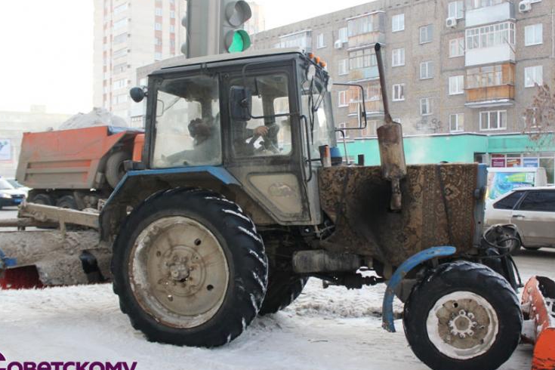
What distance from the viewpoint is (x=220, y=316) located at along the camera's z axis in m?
5.19

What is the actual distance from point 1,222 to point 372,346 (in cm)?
460

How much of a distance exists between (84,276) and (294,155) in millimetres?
2631

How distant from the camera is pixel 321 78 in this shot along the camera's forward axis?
6.00 m

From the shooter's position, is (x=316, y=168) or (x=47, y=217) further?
(x=47, y=217)

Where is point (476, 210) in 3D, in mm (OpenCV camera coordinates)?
(1681, 213, 5106)

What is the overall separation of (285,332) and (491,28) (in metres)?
34.9

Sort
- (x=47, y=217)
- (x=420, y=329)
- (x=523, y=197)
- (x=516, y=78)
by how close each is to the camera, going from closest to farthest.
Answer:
(x=420, y=329)
(x=47, y=217)
(x=523, y=197)
(x=516, y=78)

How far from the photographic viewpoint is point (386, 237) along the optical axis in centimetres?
533

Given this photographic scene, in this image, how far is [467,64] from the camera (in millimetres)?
37577

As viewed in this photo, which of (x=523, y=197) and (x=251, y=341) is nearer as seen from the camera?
(x=251, y=341)

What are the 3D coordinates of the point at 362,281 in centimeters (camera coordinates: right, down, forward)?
(80, 90, 569)

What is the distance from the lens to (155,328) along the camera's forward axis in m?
5.43

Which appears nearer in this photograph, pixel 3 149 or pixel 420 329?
pixel 420 329

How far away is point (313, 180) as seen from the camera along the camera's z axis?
214 inches

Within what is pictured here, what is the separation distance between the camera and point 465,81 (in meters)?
37.8

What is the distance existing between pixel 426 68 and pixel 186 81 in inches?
1452

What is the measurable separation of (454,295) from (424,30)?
38.6 meters

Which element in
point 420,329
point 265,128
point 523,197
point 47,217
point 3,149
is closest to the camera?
point 420,329

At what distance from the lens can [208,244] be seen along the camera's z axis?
5428mm

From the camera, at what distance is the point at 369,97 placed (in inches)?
1645

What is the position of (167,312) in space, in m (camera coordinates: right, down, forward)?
(-1.00, 1.17, 5.54)

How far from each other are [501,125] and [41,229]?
3376cm
